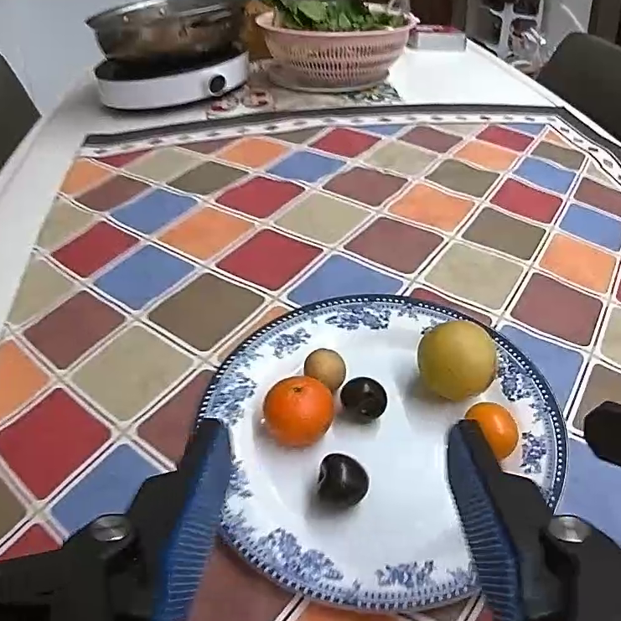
**Turning the image 90 degrees clockwise, in which half would the yellow fruit at pixel (458, 357) land, bottom or top?**
bottom

**If the small dark fruit at pixel (342, 482) were nudged slightly to the right from the camera's view, would the small dark fruit at pixel (342, 482) and the yellow fruit at pixel (458, 357) end up further apart or closer together?**
closer together

